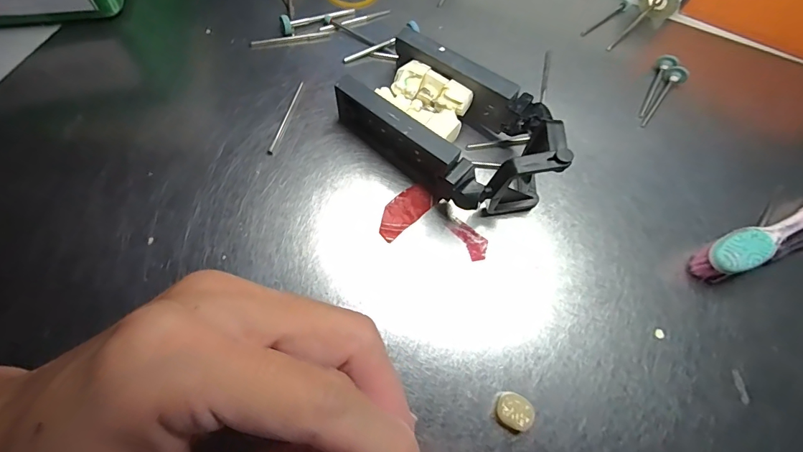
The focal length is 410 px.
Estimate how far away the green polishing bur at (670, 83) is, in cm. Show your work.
Edges: (688, 70), (640, 124)
Actual span ≈ 3.8 cm
Span in pixels = sqrt((688 - 640)^2 + (124 - 70)^2) = 72 px
Depth = focal length * actual span / span in pixels = 410 * 3.8 / 72 = 21.6 cm
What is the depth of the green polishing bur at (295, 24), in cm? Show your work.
Edges: (279, 19), (355, 12)
Actual span ≈ 4.2 cm
Span in pixels = sqrt((355 - 279)^2 + (19 - 12)^2) = 76 px
Depth = focal length * actual span / span in pixels = 410 * 4.2 / 76 = 22.7 cm
